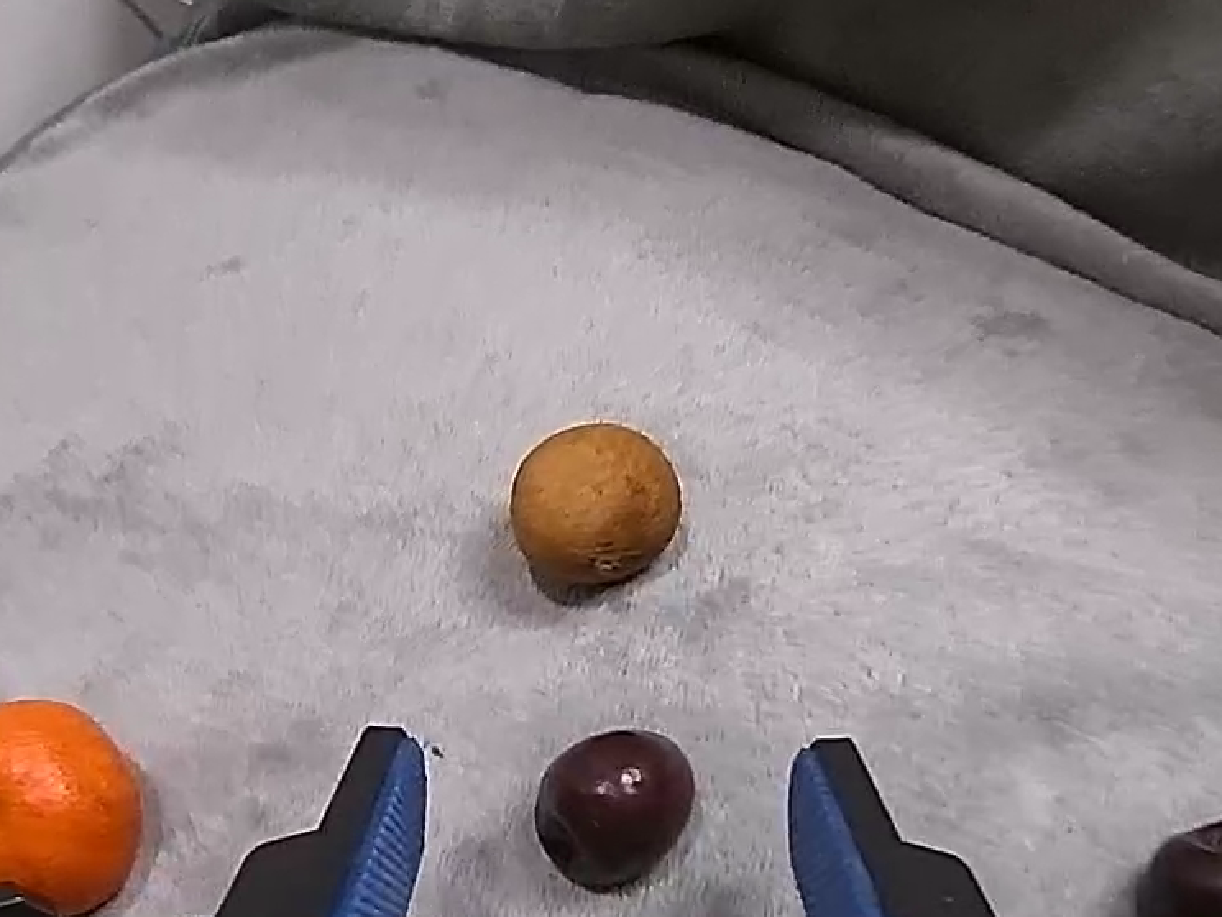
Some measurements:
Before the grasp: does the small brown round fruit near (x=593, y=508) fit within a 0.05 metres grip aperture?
Yes
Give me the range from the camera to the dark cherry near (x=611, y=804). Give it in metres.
The distance between the lens and the dark cherry near (x=611, y=804) is 0.132 metres.
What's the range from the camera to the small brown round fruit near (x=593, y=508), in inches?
Along the camera's viewing axis, the small brown round fruit near (x=593, y=508) is 6.3 inches out.
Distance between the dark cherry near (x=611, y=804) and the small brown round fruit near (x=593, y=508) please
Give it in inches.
The distance of the dark cherry near (x=611, y=804) from the small brown round fruit near (x=593, y=508) is about 1.9 inches.
